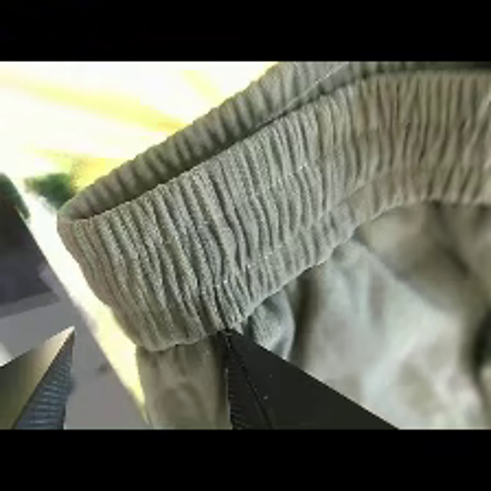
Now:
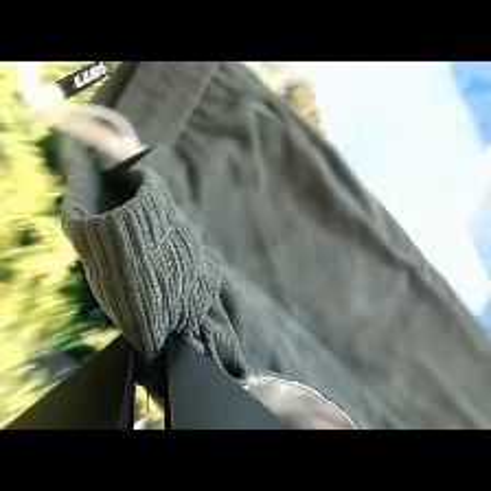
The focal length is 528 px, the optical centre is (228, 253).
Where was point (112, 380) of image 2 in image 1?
on the gripper
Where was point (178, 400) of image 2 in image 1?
on the gripper
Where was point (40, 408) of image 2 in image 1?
on the gripper
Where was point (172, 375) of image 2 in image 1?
on the gripper
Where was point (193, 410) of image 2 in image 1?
on the gripper
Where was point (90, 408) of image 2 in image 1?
on the gripper
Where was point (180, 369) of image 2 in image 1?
on the gripper
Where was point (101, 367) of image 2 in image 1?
on the gripper
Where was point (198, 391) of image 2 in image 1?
on the gripper
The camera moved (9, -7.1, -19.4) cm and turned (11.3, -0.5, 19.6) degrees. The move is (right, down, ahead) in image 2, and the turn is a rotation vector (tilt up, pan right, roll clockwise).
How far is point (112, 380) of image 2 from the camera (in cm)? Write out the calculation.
In image 1: it moves with the camera, so can't triangulate
Estimated depth ≈ 12.0 cm
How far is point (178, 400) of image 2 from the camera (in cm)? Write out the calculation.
In image 1: it moves with the camera, so can't triangulate
Estimated depth ≈ 11.4 cm
